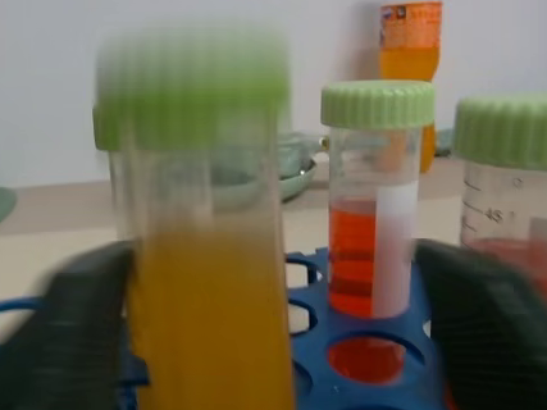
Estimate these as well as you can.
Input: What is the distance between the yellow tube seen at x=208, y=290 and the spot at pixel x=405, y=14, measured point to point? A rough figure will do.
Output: ~0.49 m
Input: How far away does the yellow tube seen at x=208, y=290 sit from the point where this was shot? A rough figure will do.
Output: That's 0.09 m.
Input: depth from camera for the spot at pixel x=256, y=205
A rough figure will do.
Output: Estimated at 0.09 m.
